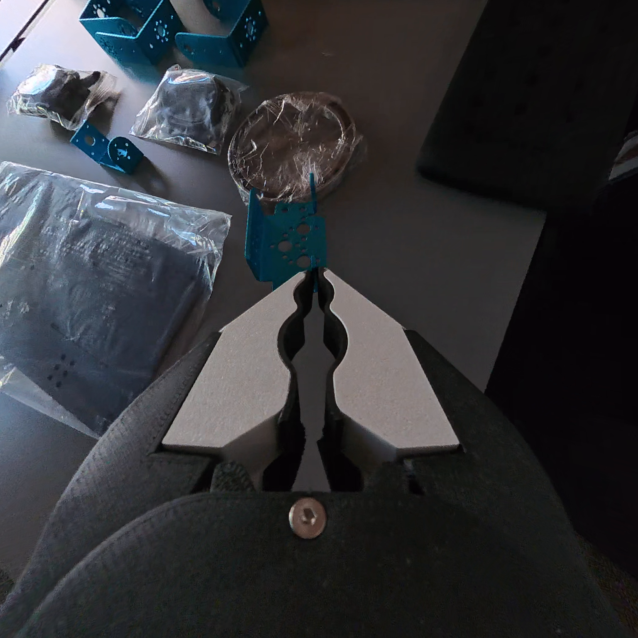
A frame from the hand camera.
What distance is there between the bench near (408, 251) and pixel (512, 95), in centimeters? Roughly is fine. 11
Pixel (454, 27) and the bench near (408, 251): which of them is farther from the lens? pixel (454, 27)
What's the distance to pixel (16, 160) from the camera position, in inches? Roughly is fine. 12
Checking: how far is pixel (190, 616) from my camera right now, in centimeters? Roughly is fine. 4
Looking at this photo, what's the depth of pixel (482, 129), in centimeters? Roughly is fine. 18
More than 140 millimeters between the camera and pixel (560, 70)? Yes
